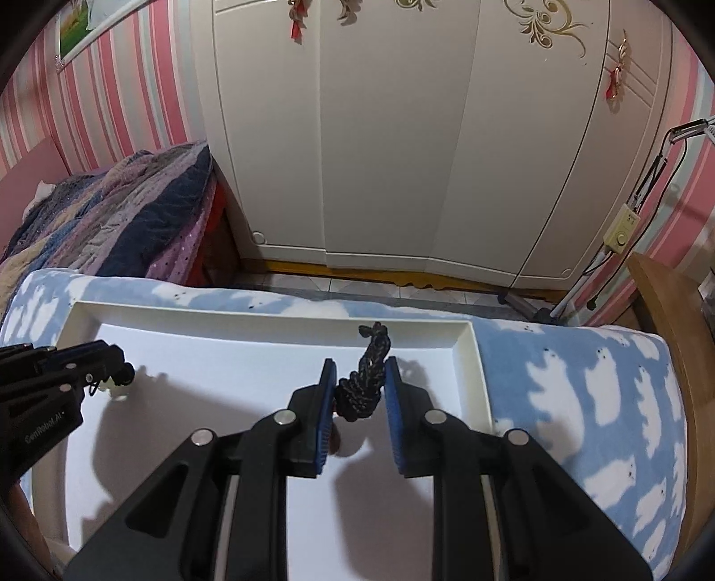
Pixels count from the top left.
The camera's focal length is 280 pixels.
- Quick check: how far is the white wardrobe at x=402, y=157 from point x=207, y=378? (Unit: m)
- 0.774m
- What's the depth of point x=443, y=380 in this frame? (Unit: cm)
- 16.8cm
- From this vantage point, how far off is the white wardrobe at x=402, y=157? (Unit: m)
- 0.735m
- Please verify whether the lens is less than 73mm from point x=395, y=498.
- no
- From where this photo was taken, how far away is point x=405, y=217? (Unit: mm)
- 904mm
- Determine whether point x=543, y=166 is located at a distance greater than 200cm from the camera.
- no
